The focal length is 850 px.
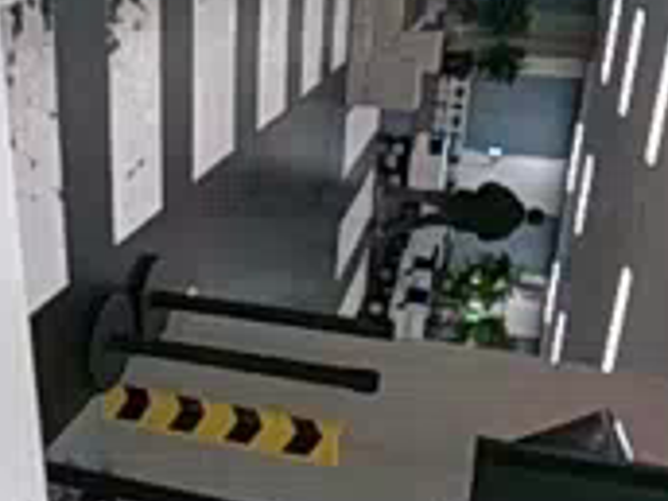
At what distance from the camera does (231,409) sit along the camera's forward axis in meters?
2.662

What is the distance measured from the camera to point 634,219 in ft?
29.915

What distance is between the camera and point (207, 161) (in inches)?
137.92

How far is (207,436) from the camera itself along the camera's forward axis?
2653mm

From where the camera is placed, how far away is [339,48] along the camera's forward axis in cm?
616.1

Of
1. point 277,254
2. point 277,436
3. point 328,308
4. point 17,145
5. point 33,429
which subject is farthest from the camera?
point 328,308

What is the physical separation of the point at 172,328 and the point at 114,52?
1262 mm

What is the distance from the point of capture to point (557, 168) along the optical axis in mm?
15220

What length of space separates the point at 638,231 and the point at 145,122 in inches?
274.50

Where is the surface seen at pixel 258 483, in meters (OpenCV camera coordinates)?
(-0.253, 0.752, 2.714)

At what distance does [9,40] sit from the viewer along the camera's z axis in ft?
6.280

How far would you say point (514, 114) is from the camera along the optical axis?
15.095 m

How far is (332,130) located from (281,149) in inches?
60.41

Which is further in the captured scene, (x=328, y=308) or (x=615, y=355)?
(x=615, y=355)

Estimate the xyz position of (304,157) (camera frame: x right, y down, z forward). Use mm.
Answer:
(-208, -602, 5446)

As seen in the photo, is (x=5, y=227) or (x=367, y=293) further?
(x=367, y=293)

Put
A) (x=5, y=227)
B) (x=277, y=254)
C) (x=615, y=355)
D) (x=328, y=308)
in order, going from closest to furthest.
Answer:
(x=5, y=227)
(x=277, y=254)
(x=328, y=308)
(x=615, y=355)

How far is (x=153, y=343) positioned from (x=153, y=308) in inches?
17.60

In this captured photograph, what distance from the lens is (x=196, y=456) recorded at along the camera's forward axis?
273.3cm

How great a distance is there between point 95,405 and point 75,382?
0.598ft

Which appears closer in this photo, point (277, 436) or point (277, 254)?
point (277, 436)

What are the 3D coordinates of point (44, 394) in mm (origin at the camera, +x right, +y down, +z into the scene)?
(-831, 413, 2327)

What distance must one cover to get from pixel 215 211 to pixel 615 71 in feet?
30.667
